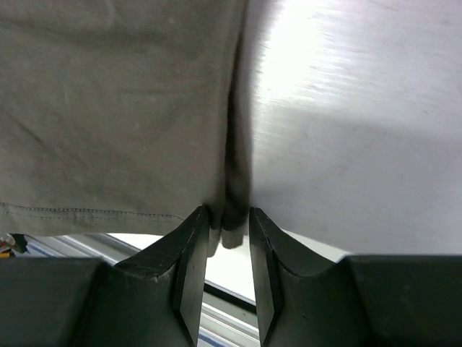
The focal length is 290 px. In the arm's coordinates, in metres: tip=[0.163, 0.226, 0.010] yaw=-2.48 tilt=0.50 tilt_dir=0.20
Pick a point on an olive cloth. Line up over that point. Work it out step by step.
Olive cloth: pixel (116, 118)
Spot straight below the gripper: (224, 207)
Error right in the image ≈ -0.058 m
Error up in the image ≈ 0.041 m
Image right, in the arm's axes = (cos(yaw), sin(yaw)) = (cos(-2.48), sin(-2.48)) = (-0.789, -0.614)
Image up, in the arm's axes = (-sin(yaw), cos(yaw)) = (0.614, -0.789)
Move = error right × image right + error up × image up = -0.058 × (-0.789, -0.614) + 0.041 × (0.614, -0.789) = (0.071, 0.003) m
Goal = tip + move = (0.163, 0.226) + (0.071, 0.003) = (0.234, 0.229) m
Length of the move = √(0.071² + 0.003²) = 0.071 m
Lined up to begin with (within 0.02 m)? 0.071 ≥ 0.02, so no
